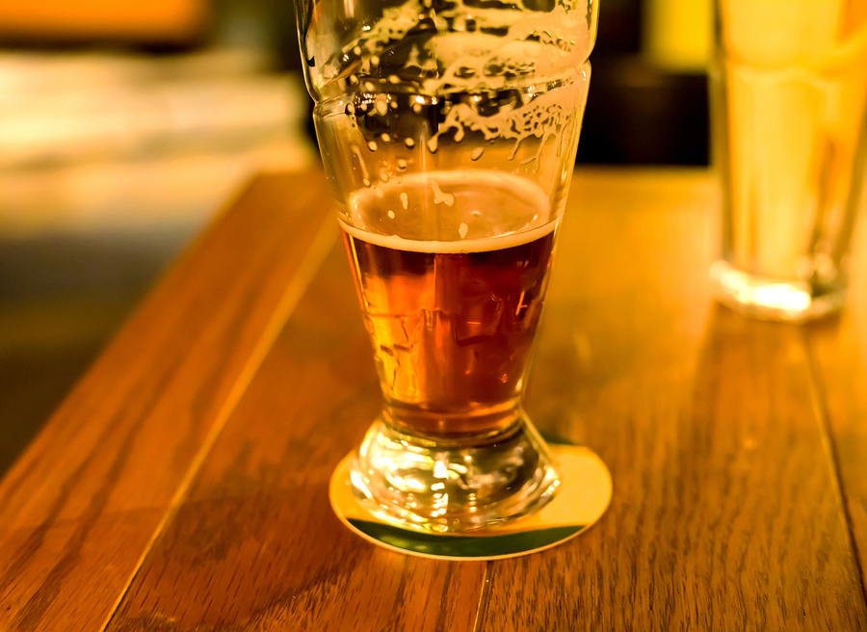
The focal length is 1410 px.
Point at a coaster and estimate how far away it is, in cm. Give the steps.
Pixel: (495, 539)
Edges: (351, 530), (609, 501)
Apparent size = sqrt((609 - 351)**2 + (530 - 501)**2) = 260 px
True size ~ 9.0 cm
Distance = focal length * true size / apparent size = 1410 * 9.0 / 260 = 48.8 cm
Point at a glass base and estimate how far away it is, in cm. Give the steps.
Pixel: (452, 478)
Edges: (352, 480), (558, 478)
Apparent size = sqrt((558 - 352)**2 + (480 - 478)**2) = 206 px
True size ~ 7.3 cm
Distance = focal length * true size / apparent size = 1410 * 7.3 / 206 = 50.0 cm
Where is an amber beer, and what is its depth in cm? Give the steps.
Pixel: (452, 295)
Edges: (450, 434), (454, 173)
Apparent size = sqrt((454 - 450)**2 + (434 - 173)**2) = 261 px
True size ~ 8.7 cm
Distance = focal length * true size / apparent size = 1410 * 8.7 / 261 = 47.0 cm
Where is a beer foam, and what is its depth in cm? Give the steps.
Pixel: (450, 245)
Edges: (346, 231), (554, 227)
Apparent size = sqrt((554 - 346)**2 + (231 - 227)**2) = 208 px
True size ~ 6.8 cm
Distance = focal length * true size / apparent size = 1410 * 6.8 / 208 = 46.1 cm
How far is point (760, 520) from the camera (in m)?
0.49
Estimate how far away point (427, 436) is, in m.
0.49
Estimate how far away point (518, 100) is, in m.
0.45
